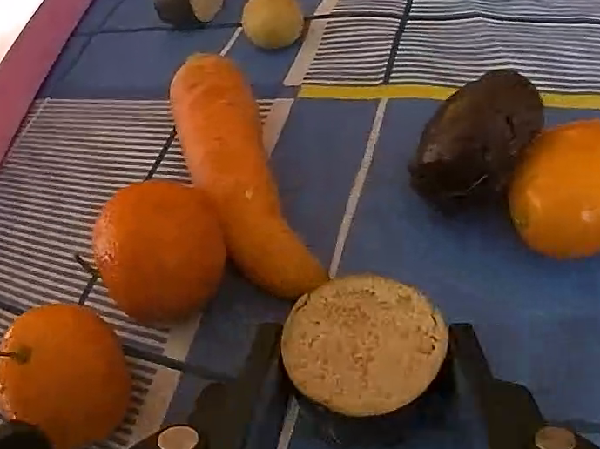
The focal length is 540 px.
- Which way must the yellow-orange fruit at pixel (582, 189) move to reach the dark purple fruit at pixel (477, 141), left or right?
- left
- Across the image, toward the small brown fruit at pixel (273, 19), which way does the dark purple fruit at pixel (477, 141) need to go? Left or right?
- left
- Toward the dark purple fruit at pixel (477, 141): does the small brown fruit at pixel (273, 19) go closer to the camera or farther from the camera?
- closer
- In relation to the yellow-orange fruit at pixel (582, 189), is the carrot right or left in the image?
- left
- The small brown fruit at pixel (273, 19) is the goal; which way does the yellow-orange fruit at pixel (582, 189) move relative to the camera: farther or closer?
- farther
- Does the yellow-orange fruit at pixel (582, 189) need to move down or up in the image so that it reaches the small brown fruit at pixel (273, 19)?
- up
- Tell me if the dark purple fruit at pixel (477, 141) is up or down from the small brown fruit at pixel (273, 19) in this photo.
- down
